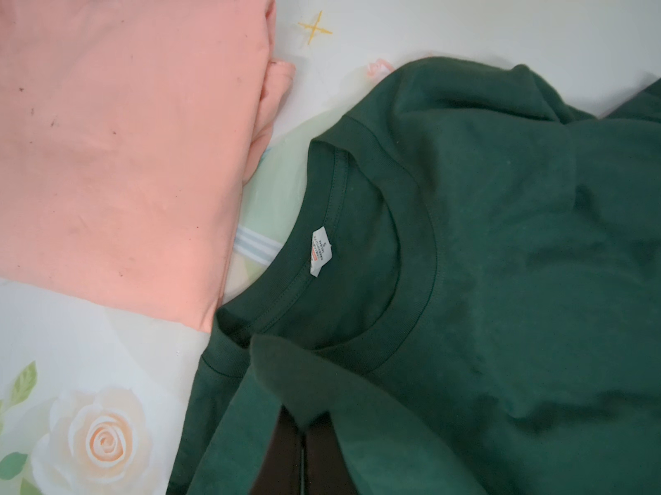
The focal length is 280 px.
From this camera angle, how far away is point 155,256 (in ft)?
0.593

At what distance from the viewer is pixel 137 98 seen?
193 millimetres

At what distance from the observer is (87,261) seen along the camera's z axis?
17.6 centimetres

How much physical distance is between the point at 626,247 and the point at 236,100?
28.2cm

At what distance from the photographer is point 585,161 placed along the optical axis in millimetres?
200

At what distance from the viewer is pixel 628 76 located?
23.1 cm

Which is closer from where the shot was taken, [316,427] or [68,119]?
[316,427]

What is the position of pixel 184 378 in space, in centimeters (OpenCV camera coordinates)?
(-10.8, 9.0, 19.8)

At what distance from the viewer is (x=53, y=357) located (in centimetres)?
19.7

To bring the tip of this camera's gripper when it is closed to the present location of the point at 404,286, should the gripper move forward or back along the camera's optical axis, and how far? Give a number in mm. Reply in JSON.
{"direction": "forward", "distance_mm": 100}

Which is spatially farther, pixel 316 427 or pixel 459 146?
pixel 459 146

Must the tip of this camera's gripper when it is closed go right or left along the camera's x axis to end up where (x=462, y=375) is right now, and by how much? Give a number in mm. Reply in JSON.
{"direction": "right", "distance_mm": 93}

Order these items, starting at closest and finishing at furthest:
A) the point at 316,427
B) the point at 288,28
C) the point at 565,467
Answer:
the point at 316,427, the point at 565,467, the point at 288,28

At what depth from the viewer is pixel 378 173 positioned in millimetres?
212

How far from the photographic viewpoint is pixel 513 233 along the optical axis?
7.90 inches

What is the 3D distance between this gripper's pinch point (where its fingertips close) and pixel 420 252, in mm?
132

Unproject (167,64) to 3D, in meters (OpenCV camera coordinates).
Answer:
(-0.121, -0.128, 0.193)

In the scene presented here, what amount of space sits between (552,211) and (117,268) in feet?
0.977

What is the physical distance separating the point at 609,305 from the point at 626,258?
0.031m

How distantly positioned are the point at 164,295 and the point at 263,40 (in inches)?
7.11

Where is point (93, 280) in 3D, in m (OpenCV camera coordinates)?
(-0.162, 0.021, 0.176)

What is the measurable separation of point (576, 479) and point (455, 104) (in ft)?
0.780

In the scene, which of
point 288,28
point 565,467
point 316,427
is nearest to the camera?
point 316,427

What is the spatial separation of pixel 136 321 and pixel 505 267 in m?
0.268

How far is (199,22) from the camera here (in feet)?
0.607

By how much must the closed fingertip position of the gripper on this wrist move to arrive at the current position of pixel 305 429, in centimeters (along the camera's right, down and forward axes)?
(0.2, -0.4, -2.4)
